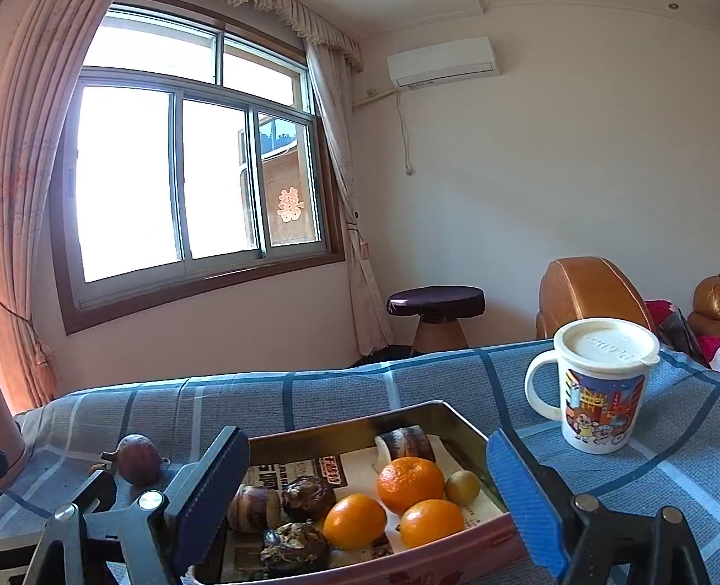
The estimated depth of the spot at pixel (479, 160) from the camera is 85.5 in.
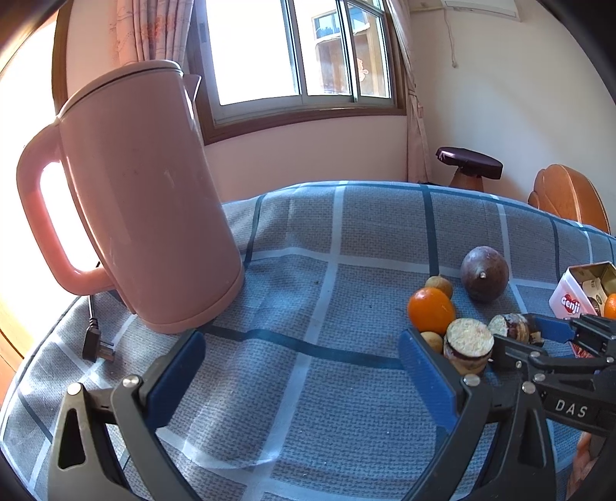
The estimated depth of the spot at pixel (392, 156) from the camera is 69.9 in.
